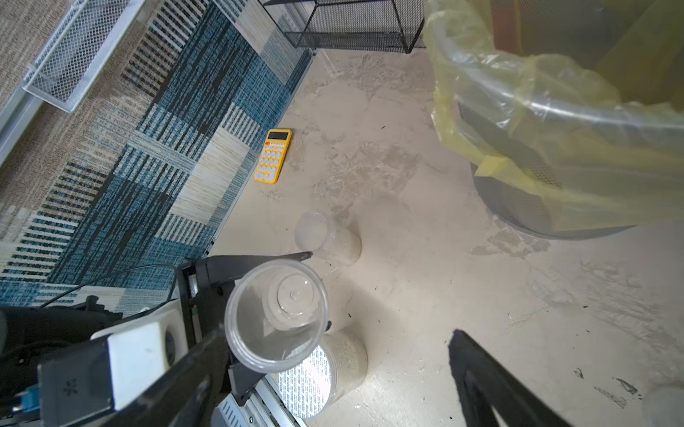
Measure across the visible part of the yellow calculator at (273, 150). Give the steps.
Real span ≈ 14.0 cm
Opposite edges: (264, 182), (280, 129)
Span in pixels = √((280 - 264)² + (182 - 129)²) = 55 px
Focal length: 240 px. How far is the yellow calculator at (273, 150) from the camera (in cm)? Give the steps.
Depth = focal length · real span / span in pixels = 240 · 14.0 / 55 = 61.1 cm
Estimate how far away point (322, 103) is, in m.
0.62
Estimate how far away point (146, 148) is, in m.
0.55
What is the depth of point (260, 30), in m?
0.64
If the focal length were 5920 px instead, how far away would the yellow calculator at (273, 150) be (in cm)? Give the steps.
Depth = focal length · real span / span in pixels = 5920 · 14.0 / 55 = 1506.9 cm
